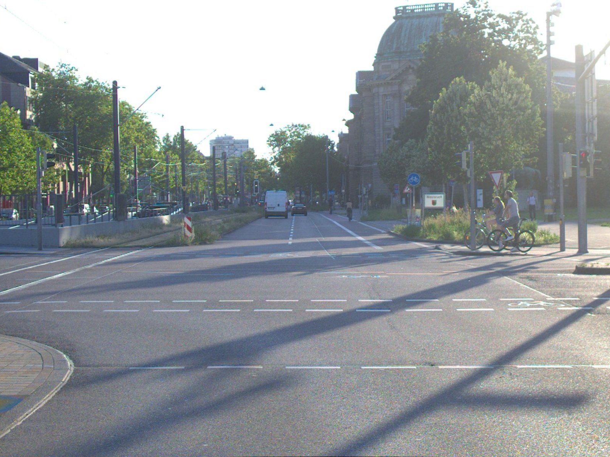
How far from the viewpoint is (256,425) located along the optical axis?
8.94 metres

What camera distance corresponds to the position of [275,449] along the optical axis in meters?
8.09

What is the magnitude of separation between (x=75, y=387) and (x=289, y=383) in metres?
1.79

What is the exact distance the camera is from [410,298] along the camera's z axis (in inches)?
803

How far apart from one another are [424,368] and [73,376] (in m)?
3.16

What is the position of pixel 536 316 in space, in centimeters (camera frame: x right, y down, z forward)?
(307, 116, 1733)

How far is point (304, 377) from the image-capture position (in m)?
11.4

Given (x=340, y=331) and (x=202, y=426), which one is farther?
(x=340, y=331)

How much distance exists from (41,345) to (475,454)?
23.5 ft

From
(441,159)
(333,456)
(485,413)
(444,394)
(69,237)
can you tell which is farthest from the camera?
(441,159)

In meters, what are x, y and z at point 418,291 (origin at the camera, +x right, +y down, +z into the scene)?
(1.92, 1.05, 22.04)

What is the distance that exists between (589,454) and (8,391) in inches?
190

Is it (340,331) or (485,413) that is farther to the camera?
(340,331)

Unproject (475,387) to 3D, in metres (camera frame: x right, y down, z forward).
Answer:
(1.41, 1.31, 10.82)

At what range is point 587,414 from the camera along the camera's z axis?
9.43m

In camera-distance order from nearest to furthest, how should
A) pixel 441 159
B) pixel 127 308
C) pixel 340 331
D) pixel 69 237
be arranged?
pixel 340 331
pixel 127 308
pixel 69 237
pixel 441 159

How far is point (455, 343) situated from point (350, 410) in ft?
15.2

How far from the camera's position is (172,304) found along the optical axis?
19.7 metres

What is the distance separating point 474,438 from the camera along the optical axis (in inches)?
334

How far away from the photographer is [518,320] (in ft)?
54.8

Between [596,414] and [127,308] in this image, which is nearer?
[596,414]

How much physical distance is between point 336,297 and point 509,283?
4.31m

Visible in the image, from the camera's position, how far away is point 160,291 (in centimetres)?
2208
